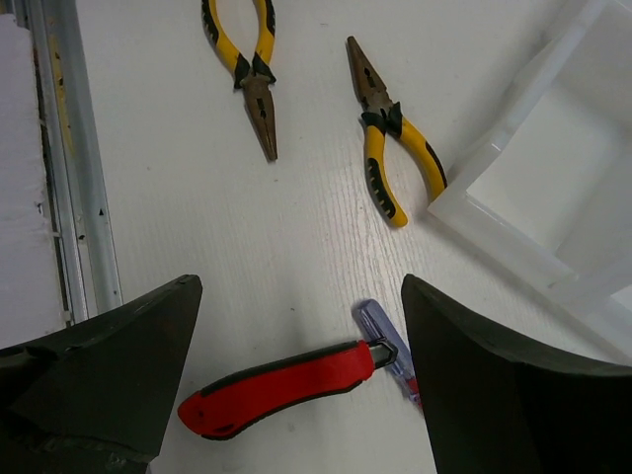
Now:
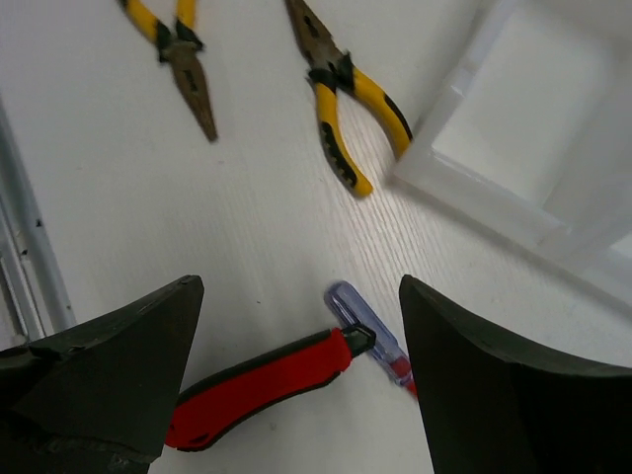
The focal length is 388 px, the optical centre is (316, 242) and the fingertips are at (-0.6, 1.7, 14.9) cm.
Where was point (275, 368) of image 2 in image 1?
[301, 370]
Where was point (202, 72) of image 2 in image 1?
[272, 102]
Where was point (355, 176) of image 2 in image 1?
[394, 208]
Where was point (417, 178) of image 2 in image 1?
[448, 216]
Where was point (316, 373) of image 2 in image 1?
[340, 379]
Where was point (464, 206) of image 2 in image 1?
[487, 246]
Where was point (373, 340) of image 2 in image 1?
[395, 355]
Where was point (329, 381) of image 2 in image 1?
[351, 388]
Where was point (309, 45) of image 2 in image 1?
[366, 93]
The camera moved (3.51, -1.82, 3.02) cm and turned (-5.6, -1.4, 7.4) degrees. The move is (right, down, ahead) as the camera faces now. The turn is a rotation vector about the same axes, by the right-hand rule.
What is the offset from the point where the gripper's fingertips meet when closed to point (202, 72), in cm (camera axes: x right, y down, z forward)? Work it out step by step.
Match in image 1: (272, 102)
Lens distortion: small
Without the rotation = (272, 102) rotated by (5.6, 1.4, -7.4) degrees = (259, 65)
Disparity in x = 259 - 202 = 57 px
Pixels from centre = 259 - 316 = -57 px
Depth = (focal length * move right - pixels from centre * move ahead) / disparity = (388 * 3.51 - (-57) * 3.02) / 57 = (1361.88 - (-172.14)) / 57 = 1534.02 / 57 = 26.9 cm
Right of the camera ~ -7.9 cm
Down from the camera ~ -11.9 cm
From the fingertips = (right, down, depth) - fingertips = (-7.9, -11.9, 26.9) - (-0.6, 1.7, 14.9) = (-7.3, -13.6, 12.0) cm
Between the fingers? no
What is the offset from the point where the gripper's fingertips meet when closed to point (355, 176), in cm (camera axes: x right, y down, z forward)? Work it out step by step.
Match in image 1: (394, 208)
Lens distortion: small
Without the rotation = (394, 208) rotated by (5.6, 1.4, -7.4) degrees = (398, 159)
Disparity in x = 398 - 355 = 43 px
Pixels from centre = 398 - 316 = 82 px
Depth = (focal length * move right - pixels from centre * move ahead) / disparity = (388 * 3.51 - 82 * 3.02) / 43 = (1361.88 - 247.64) / 43 = 1114.24 / 43 = 25.9 cm
Right of the camera = (x - centre x) * depth / focal length = (355 - 316) * 25.9 / 388 = 2.6 cm
Down from the camera = (y - centre y) * depth / focal length = (176 - 242) * 25.9 / 388 = -4.4 cm
From the fingertips = (right, down, depth) - fingertips = (2.6, -4.4, 25.9) - (-0.6, 1.7, 14.9) = (3.2, -6.1, 11.0) cm
Between the fingers? no
